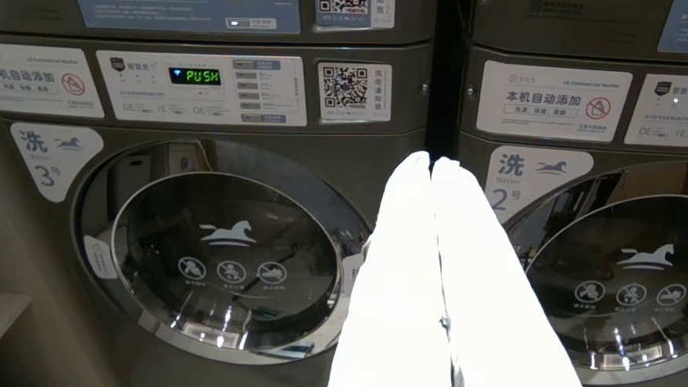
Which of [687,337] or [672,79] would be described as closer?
[672,79]

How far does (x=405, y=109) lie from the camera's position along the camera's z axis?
2.400ft

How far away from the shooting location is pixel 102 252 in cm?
97.3

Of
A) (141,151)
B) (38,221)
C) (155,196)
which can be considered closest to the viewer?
(141,151)

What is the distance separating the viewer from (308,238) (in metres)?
0.902

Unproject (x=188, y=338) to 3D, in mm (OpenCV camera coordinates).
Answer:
(-326, 303, 1085)

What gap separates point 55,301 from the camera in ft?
3.613

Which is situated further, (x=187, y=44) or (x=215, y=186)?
(x=215, y=186)

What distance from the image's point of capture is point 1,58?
29.49 inches

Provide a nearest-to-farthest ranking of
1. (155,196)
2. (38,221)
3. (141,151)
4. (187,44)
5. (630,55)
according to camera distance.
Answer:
(630,55) → (187,44) → (141,151) → (155,196) → (38,221)

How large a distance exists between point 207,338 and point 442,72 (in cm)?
72.5

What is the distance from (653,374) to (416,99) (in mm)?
766

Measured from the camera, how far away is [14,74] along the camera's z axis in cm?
76.2

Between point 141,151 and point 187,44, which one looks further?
point 141,151

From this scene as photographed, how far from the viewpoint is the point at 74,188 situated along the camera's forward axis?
88.0 centimetres

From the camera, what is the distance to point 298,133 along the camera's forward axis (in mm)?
760

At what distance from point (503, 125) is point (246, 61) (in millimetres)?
362

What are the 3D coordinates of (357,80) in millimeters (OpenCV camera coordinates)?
(18, -154, 705)

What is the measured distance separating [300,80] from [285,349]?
23.39 inches

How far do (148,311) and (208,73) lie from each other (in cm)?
57.1

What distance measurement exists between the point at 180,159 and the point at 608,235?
2.293 feet

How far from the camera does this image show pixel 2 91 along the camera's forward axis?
30.88 inches

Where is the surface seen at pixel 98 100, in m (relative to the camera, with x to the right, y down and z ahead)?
(-0.352, -0.134, 0.763)
